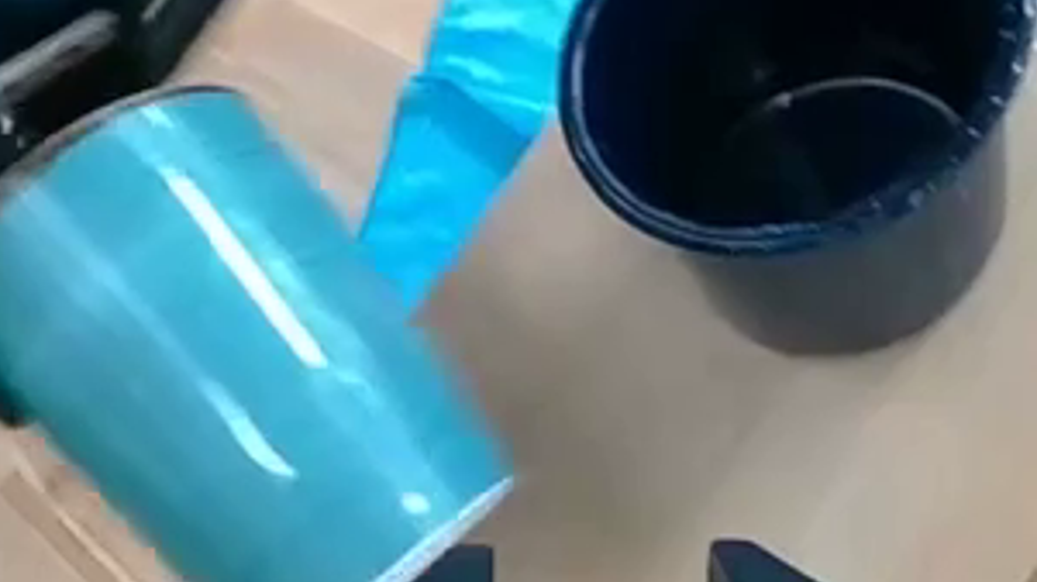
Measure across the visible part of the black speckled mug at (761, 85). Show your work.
Real size: about 9.7 cm
Endpoints: (567, 54), (999, 123)
Size in the image = sqrt((999 - 567)^2 + (123 - 54)^2) = 437 px
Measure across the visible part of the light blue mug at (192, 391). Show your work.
Real size: about 7.7 cm
Endpoints: (93, 477), (359, 248)
Size in the image = sqrt((359 - 93)^2 + (477 - 248)^2) = 351 px
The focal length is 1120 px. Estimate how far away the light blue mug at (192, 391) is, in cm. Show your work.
Depth = focal length * real size / size in the image = 1120 * 7.7 / 351 = 24.6 cm
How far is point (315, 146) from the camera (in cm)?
60.8
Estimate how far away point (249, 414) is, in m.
0.231
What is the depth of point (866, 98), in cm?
30.6
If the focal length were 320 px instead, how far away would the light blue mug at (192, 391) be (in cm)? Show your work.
Depth = focal length * real size / size in the image = 320 * 7.7 / 351 = 7.0 cm
